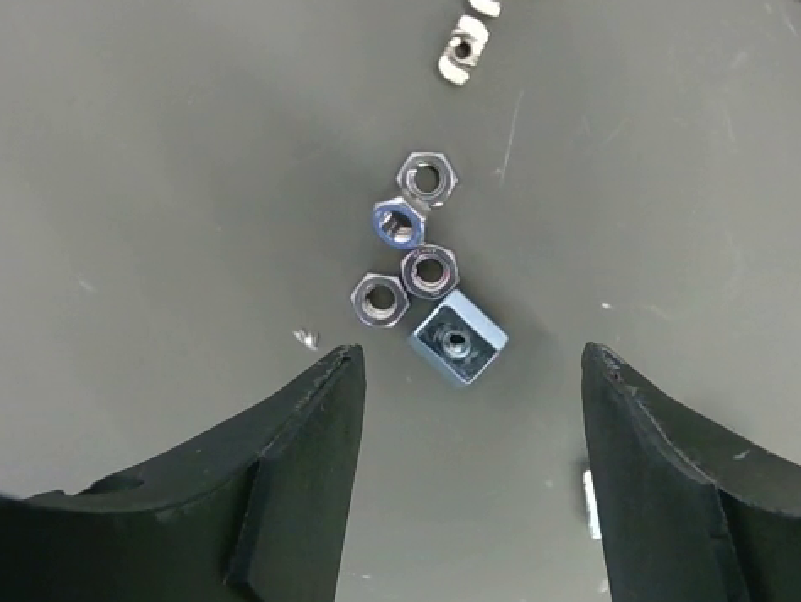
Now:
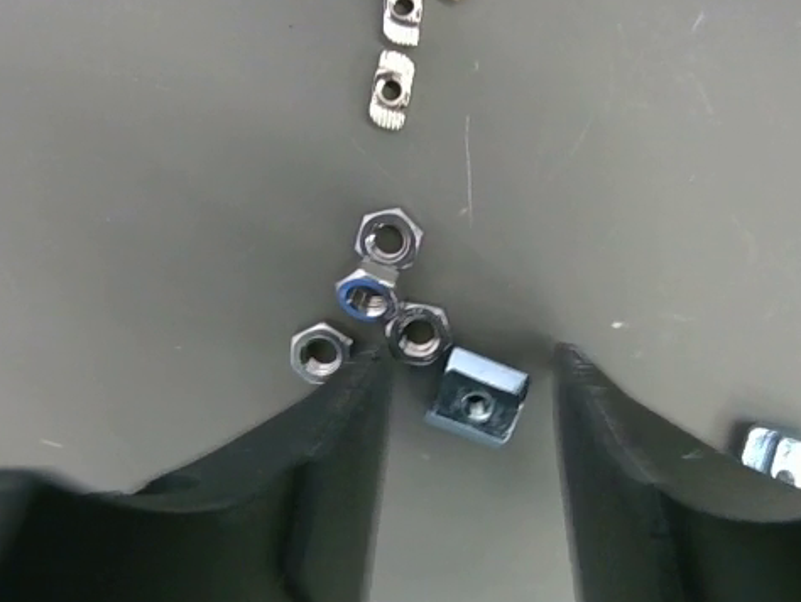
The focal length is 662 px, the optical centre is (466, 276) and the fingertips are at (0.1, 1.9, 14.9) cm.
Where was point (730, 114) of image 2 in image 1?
[749, 144]
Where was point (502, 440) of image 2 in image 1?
[467, 381]
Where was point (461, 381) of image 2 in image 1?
[451, 318]
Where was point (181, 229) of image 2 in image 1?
[253, 127]
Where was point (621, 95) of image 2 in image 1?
[658, 104]
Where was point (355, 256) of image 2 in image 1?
[395, 185]
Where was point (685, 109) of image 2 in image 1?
[710, 130]
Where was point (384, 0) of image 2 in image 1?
out of view
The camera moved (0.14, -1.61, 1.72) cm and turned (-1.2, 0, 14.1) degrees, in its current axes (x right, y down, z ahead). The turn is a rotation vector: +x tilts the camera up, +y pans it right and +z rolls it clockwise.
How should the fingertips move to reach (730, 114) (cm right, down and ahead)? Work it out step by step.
In image 1: (749, 144)
Lens distortion: small
With the camera's turn undone = (749, 144) rotated by (1.2, 0, -14.1) degrees = (708, 64)
Parallax in y = 64 − 114 = -50 px
Pixels from centre = 64 − 276 = -212 px
Depth = (focal length × move down − pixels from centre × move ahead) / parallax = (662 × (-1.61) − (-212) × 1.72) / (-50) = (-1065.82 − (-364.64)) / (-50) = -701.18 / (-50) = 14.0 cm
Right of the camera = (x − centre x) × depth / focal length = (730 − 466) × 14.0 / 662 = 5.6 cm
Down from the camera = (y − centre y) × depth / focal length = (114 − 276) × 14.0 / 662 = -3.4 cm
Offset = (right, down, depth) − fingertips = (5.6, -3.4, 14.0) − (0.1, 1.9, 14.9) = (5.5, -5.3, -0.9) cm
Would the fingertips close on that exact spot? no
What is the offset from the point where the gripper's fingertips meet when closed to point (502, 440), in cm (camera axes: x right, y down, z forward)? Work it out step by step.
In image 1: (467, 381)
Lens distortion: small
With the camera's turn undone = (467, 381) rotated by (1.2, 0, -14.1) degrees = (491, 364)
Parallax in y = 364 − 440 = -76 px
Pixels from centre = 364 − 276 = 88 px
Depth = (focal length × move down − pixels from centre × move ahead) / parallax = (662 × (-1.61) − 88 × 1.72) / (-76) = (-1065.82 − 151.36) / (-76) = -1217.18 / (-76) = 16.0 cm
Right of the camera = (x − centre x) × depth / focal length = (502 − 466) × 16.0 / 662 = 0.9 cm
Down from the camera = (y − centre y) × depth / focal length = (440 − 276) × 16.0 / 662 = 4.0 cm
Offset = (right, down, depth) − fingertips = (0.9, 4.0, 16.0) − (0.1, 1.9, 14.9) = (0.8, 2.1, 1.1) cm
Would the fingertips close on that exact spot? no
